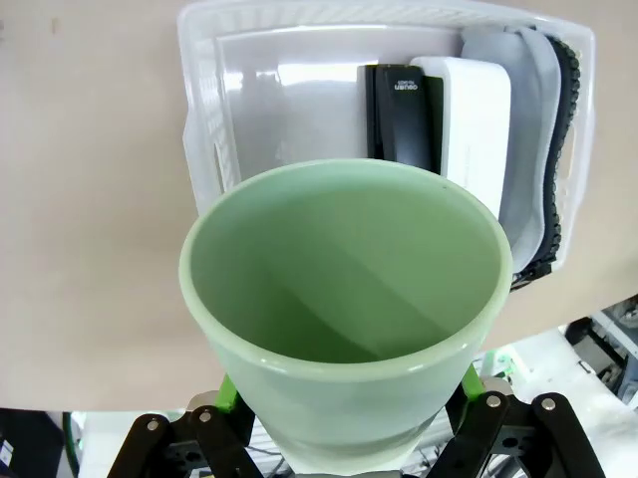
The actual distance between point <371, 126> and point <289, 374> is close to 235 mm.
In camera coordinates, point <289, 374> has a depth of 65 mm.
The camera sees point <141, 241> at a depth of 277 mm.
